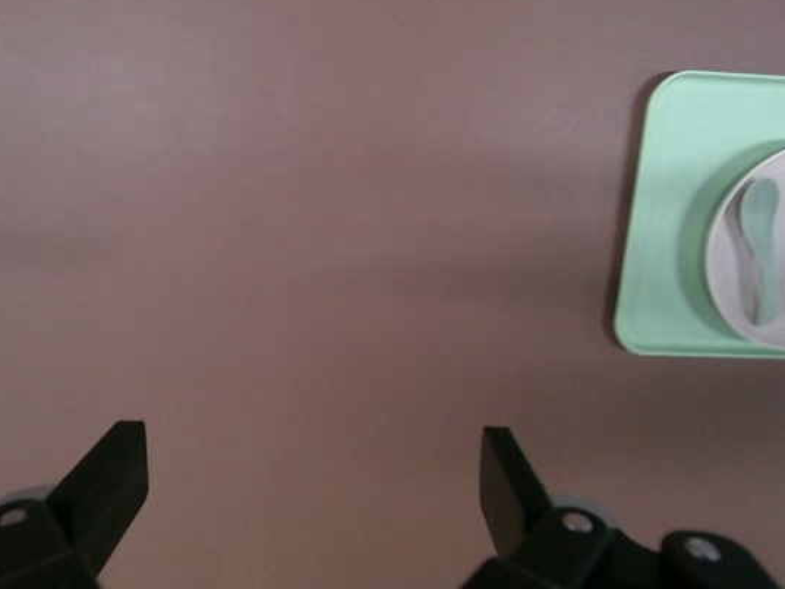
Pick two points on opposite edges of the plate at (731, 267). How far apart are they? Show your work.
Physical span ≈ 16.9 cm
Edges: (759, 164), (759, 342)
Apparent span = 342 - 164 = 178 px
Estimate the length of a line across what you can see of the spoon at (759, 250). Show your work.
Physical span ≈ 13.7 cm
Edges: (758, 180), (761, 324)
Apparent span = √((761 - 758)² + (324 - 180)²) = 144 px
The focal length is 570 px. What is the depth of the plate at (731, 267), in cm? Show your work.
Distance from the camera = focal length · physical span / apparent span = 570 · 16.9 / 178 = 54.1 cm
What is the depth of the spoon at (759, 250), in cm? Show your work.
Distance from the camera = focal length · physical span / apparent span = 570 · 13.7 / 144 = 54.2 cm
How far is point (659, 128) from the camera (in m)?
0.512
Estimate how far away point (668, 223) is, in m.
0.529
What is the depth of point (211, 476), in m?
0.557
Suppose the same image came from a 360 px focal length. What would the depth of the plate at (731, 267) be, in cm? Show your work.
Distance from the camera = focal length · physical span / apparent span = 360 · 16.9 / 178 = 34.2 cm
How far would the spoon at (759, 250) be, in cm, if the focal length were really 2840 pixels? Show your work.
Distance from the camera = focal length · physical span / apparent span = 2840 · 13.7 / 144 = 270.2 cm
